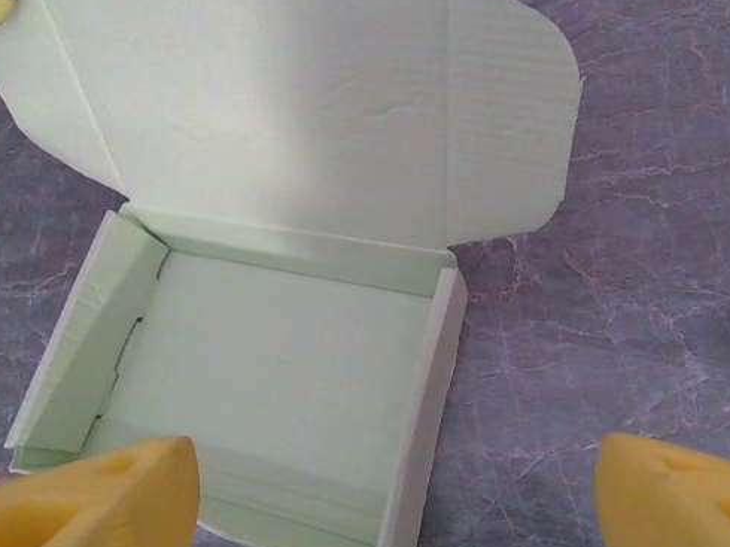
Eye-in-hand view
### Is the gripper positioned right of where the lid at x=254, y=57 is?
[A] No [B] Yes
[B] Yes

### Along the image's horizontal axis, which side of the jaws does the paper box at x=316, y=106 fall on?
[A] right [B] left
[B] left

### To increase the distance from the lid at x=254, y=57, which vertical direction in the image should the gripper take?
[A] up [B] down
[B] down

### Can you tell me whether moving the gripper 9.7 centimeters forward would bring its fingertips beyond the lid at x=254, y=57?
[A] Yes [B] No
[B] No

